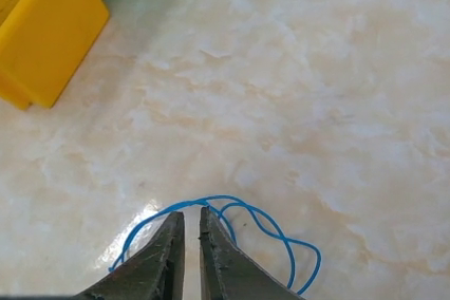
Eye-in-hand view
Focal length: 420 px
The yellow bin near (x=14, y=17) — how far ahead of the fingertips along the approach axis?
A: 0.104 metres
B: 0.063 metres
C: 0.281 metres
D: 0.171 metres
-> D
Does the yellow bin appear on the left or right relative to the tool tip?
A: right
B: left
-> B
